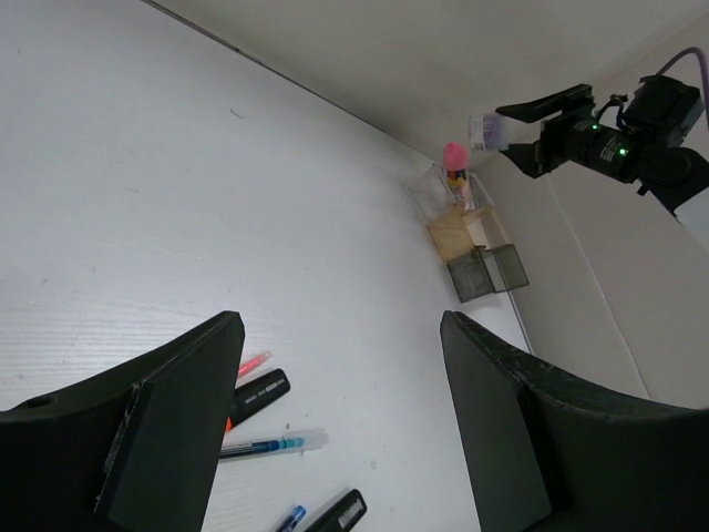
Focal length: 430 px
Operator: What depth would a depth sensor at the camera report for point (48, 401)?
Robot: 7.2 cm
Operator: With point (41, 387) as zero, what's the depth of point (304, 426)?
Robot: 12.4 cm
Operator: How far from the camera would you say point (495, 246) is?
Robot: 79.6 cm
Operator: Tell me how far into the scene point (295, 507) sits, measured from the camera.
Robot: 35.7 cm
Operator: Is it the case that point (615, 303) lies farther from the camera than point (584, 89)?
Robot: Yes
